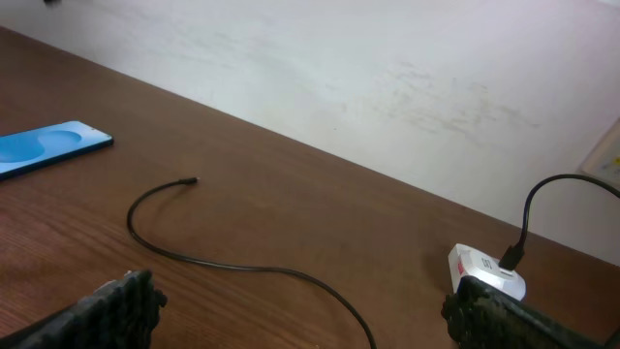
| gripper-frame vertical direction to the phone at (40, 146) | Down |
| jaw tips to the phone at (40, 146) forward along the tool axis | 29 cm |
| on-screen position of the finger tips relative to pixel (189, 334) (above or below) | Above |
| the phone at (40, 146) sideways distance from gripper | Left by 33 cm |
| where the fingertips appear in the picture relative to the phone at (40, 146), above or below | Below |
